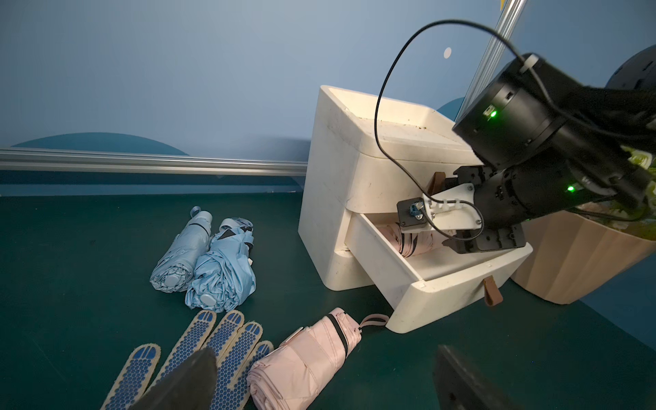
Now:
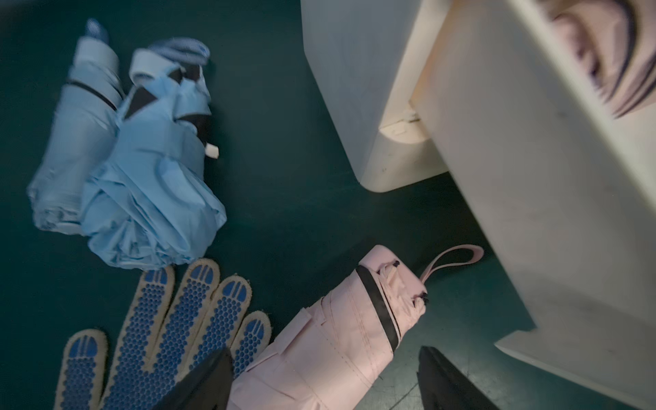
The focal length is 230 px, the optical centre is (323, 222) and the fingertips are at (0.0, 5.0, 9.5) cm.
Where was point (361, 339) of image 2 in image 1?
[329, 341]
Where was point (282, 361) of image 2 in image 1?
[288, 345]
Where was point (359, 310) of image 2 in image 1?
[327, 328]
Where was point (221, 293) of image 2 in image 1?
[244, 329]
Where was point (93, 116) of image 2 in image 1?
[202, 236]
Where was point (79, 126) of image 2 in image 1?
[196, 238]
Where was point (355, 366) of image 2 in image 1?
[327, 355]
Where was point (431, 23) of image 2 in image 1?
[346, 218]
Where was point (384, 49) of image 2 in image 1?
[334, 225]
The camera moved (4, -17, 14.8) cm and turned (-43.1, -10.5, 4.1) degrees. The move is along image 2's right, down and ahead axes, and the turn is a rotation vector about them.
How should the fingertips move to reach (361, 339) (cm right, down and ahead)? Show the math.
Match in image 1: (329, 341)
Lens distortion: small
With the camera's turn undone = (329, 341) rotated by (43.1, 10.5, -4.1) degrees = (374, 155)
Parallax in y = 155 - 339 = -184 px
Pixels from centre = 155 - 222 = -67 px
Depth = (focal length * move down - pixels from centre * move ahead) / parallax = (230 * (-17) - (-67) * 14.8) / (-184) = (-3910 - (-991.6)) / (-184) = -2918.4 / (-184) = 15.9 cm
Right of the camera: about 2.6 cm
Down from the camera: about 7.5 cm
From the fingertips = (right, down, depth) - fingertips = (2.6, 7.5, 15.9) - (0.0, 5.0, 9.5) = (2.6, 2.5, 6.4) cm
Between the fingers? no
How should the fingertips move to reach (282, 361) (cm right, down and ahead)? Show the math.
Match in image 1: (288, 345)
Lens distortion: small
With the camera's turn undone = (288, 345) rotated by (43.1, 10.5, -4.1) degrees = (335, 160)
Parallax in y = 160 - 361 = -201 px
Pixels from centre = 160 - 222 = -62 px
Depth = (focal length * move down - pixels from centre * move ahead) / parallax = (230 * (-17) - (-62) * 14.8) / (-201) = (-3910 - (-917.6)) / (-201) = -2992.4 / (-201) = 14.9 cm
Right of the camera: about -2.7 cm
Down from the camera: about 8.4 cm
From the fingertips = (right, down, depth) - fingertips = (-2.7, 8.4, 14.9) - (0.0, 5.0, 9.5) = (-2.7, 3.4, 5.4) cm
Between the fingers? no
